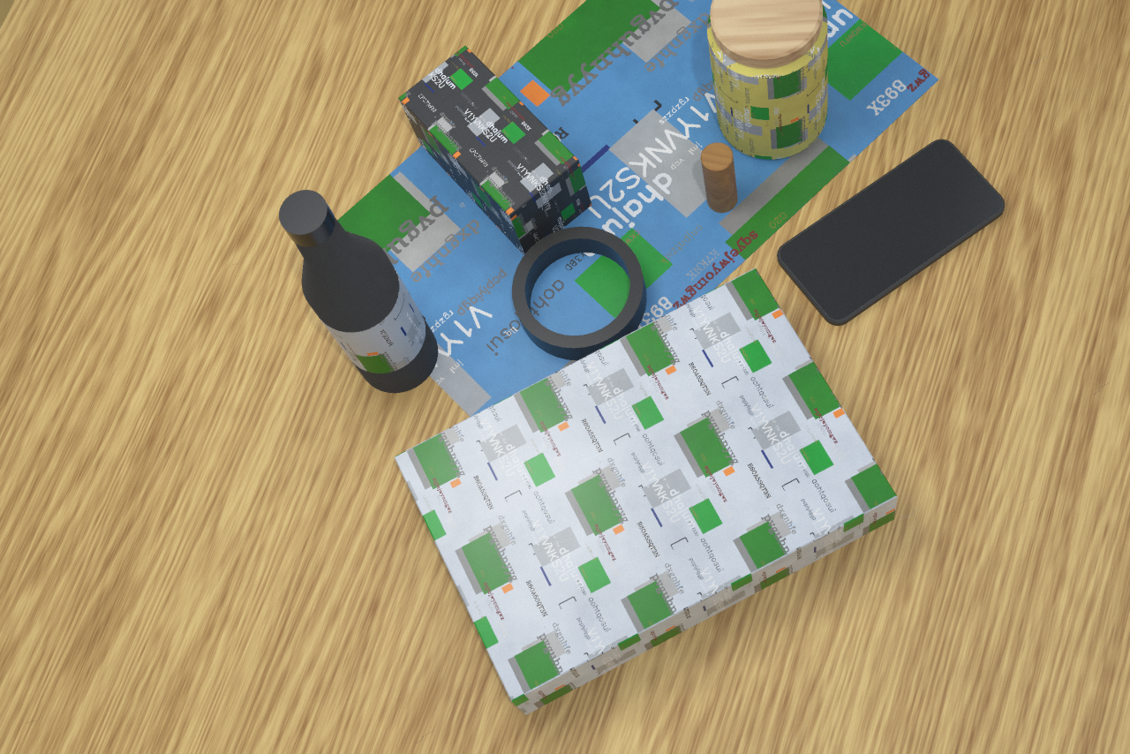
Which is at less depth: the jar at x=769, y=73 or point x=244, y=194? jar at x=769, y=73
Is the phone at x=890, y=231 in excess of 200cm from the lens? Write 1 for yes and 0 for no. 0
Find the distance between the phone at x=890, y=231 and point x=244, y=194. Report lengths in cm. Number only. 49.2
Tell me if the cylinder at x=719, y=177 is nearer to the camera than 50cm. Write 1 for yes and 0 for no. 0
please estimate depth for point x=821, y=127
Report lengths in cm. Number only. 116.8
